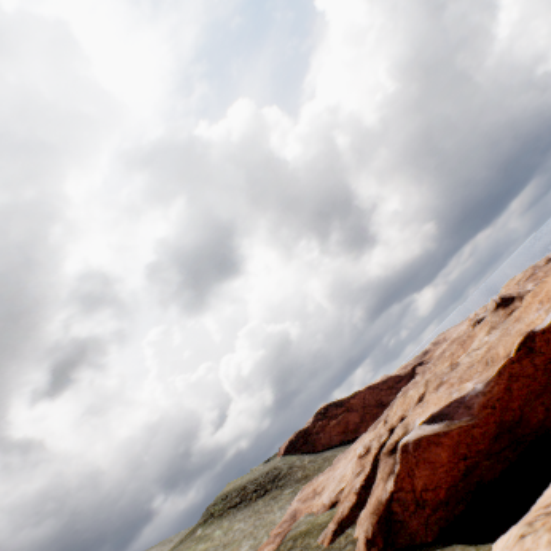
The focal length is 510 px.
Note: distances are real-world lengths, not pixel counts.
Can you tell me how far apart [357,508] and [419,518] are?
30.2 ft

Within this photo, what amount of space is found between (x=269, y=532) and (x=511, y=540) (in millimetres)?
33157

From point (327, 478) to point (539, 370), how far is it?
1084 inches

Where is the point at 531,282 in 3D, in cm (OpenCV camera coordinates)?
(3460, 147, 6916)

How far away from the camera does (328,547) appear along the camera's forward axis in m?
36.3

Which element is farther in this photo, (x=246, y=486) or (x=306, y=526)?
(x=246, y=486)

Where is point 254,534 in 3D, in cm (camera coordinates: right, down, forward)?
(-225, 2758, 5119)

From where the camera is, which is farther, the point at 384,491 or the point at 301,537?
the point at 301,537

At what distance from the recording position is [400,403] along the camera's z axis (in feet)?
152

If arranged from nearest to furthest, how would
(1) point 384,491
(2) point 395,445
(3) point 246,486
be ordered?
1. (1) point 384,491
2. (2) point 395,445
3. (3) point 246,486

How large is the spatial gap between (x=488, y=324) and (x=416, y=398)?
2128cm

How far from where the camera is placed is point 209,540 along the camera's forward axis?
58.2 m

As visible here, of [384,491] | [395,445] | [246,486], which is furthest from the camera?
[246,486]

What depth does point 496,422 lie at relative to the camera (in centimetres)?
3141

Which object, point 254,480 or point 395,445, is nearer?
point 395,445

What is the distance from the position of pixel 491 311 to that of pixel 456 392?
2550cm

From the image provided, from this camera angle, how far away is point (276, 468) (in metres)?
69.0

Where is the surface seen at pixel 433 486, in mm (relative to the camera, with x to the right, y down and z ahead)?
(9728, 13095, 30020)

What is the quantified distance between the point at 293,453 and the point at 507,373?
51.3 meters

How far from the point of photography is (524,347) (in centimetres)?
3312

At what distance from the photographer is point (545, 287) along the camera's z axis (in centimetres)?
4040

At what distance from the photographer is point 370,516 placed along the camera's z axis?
31881mm

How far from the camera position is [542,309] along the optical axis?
122 feet
